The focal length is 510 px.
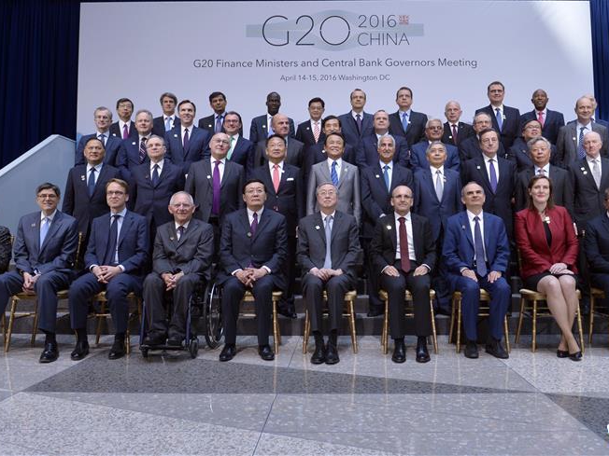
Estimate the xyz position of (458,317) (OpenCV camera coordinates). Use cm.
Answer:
(113, 66, 368)

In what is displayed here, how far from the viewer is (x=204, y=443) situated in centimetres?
199

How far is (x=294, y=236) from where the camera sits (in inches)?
178

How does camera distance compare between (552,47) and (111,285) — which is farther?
(552,47)

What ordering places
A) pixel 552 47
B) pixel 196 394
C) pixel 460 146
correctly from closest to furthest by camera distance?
pixel 196 394
pixel 460 146
pixel 552 47

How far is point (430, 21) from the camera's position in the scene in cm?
670

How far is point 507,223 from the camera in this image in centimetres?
433

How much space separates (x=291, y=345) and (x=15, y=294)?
6.68 ft

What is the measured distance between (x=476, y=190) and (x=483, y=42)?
372 centimetres

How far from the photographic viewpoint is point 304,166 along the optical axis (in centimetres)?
496

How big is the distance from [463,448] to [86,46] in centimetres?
716

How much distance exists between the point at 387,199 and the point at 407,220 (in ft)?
1.78

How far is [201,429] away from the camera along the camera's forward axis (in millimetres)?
2150

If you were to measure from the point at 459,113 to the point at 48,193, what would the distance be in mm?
3938

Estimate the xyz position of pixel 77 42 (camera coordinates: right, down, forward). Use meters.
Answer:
(-3.31, -2.72, 7.67)

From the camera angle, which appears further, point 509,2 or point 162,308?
point 509,2

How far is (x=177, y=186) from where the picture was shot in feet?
15.2

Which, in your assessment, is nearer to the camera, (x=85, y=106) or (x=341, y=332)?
(x=341, y=332)

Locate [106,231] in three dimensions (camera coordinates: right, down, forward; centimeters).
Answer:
(-149, 3, 396)

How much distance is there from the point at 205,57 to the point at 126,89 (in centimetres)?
116

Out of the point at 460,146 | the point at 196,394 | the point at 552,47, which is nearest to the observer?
the point at 196,394

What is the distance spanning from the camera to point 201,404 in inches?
98.1

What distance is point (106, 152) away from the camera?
5104 millimetres
